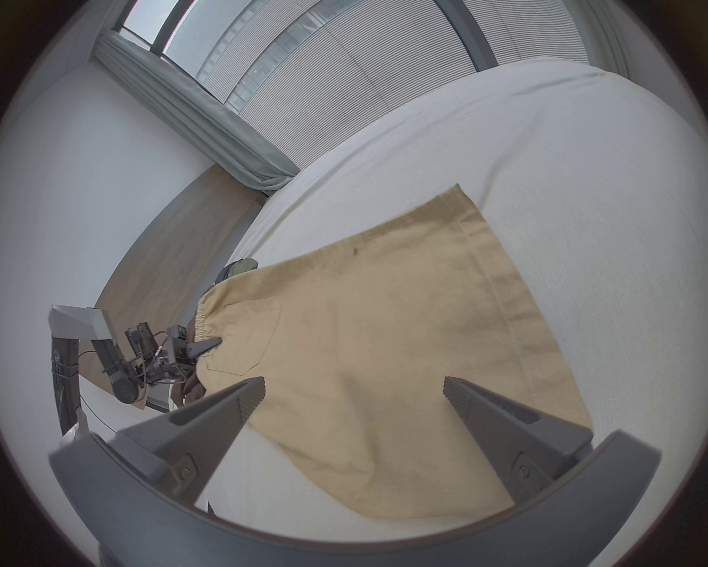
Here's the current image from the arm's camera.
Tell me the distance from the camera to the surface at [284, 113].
Approximately 89 centimetres.
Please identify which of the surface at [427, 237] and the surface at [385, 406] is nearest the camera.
The surface at [385, 406].
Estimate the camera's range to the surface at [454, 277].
Approximately 14 centimetres.
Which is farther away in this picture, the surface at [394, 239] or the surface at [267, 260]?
The surface at [267, 260].
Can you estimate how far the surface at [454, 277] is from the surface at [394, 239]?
Approximately 8 centimetres.
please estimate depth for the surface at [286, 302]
Approximately 25 centimetres.
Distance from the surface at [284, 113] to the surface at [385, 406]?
Approximately 145 centimetres.
